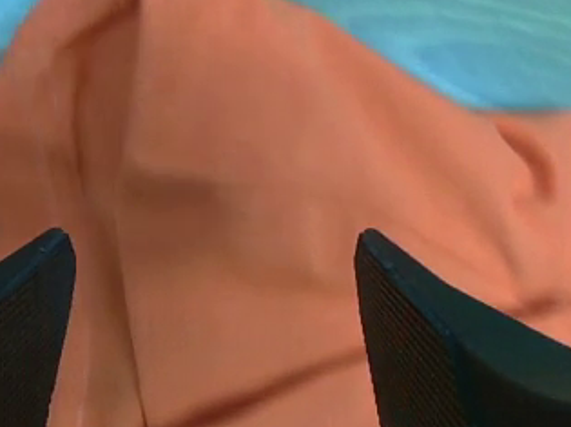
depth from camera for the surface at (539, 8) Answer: I'd say 22.6 cm.
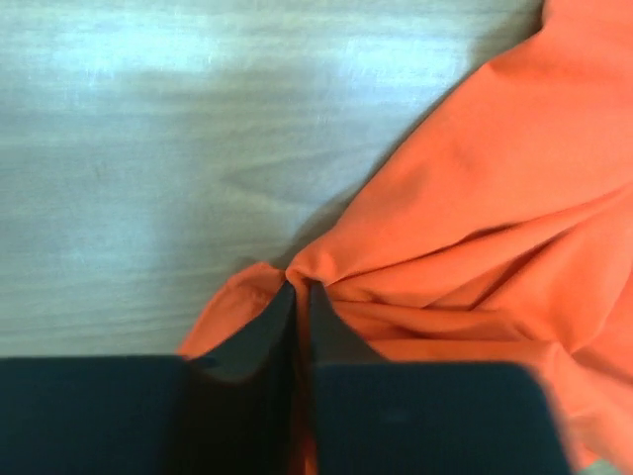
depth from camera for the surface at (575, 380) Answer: I'd say 17.3 cm.
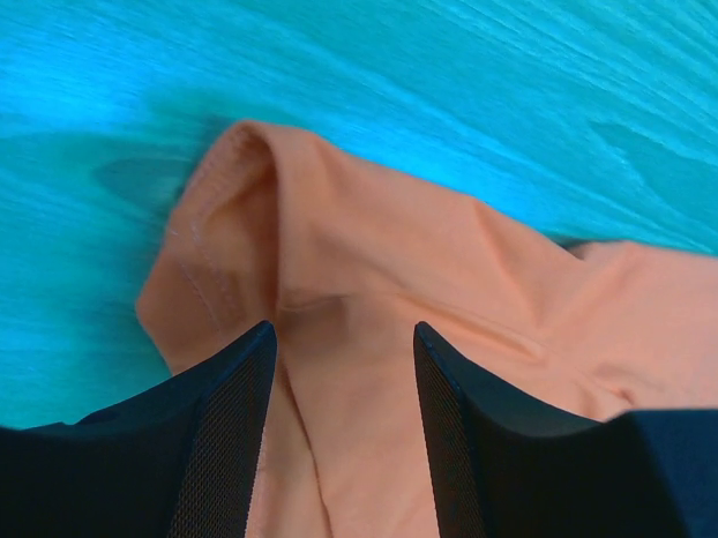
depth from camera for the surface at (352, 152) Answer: I'd say 16.6 cm.
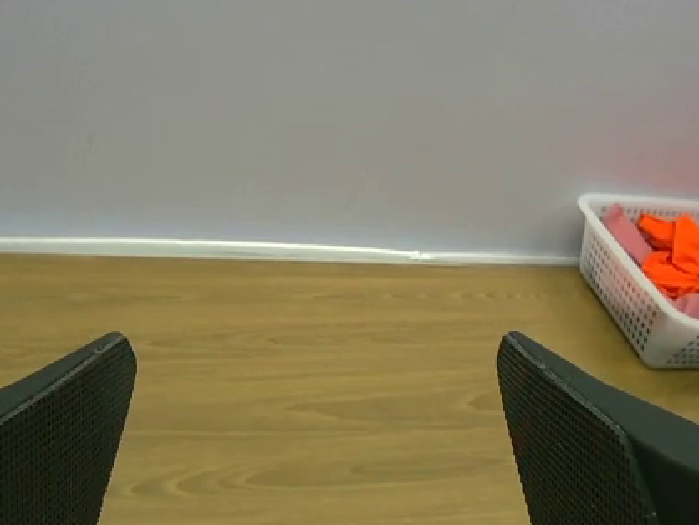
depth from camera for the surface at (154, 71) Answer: I'd say 67.6 cm.
